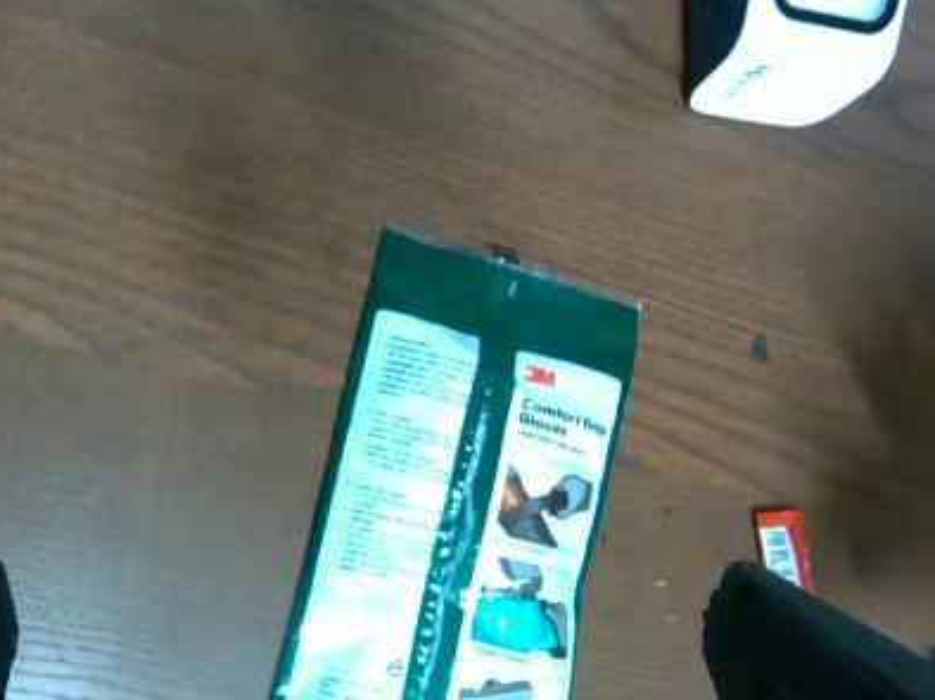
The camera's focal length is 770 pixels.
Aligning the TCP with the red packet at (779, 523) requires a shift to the right.
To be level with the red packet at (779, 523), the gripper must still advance 245 mm.
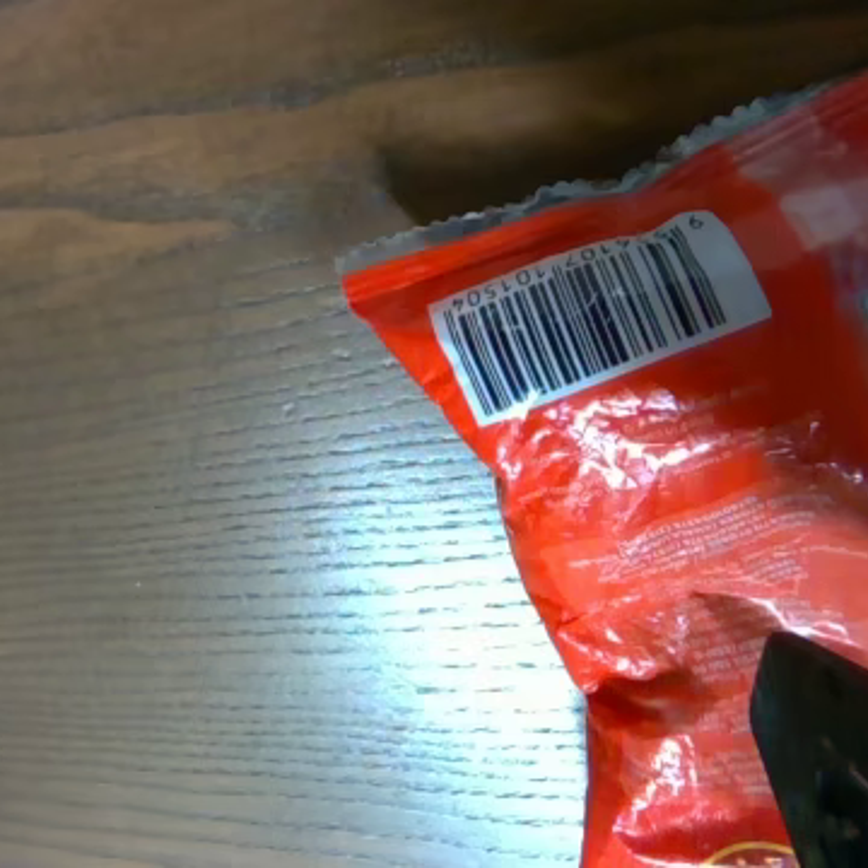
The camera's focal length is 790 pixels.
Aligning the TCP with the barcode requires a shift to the right.
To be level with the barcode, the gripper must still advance 38 mm.
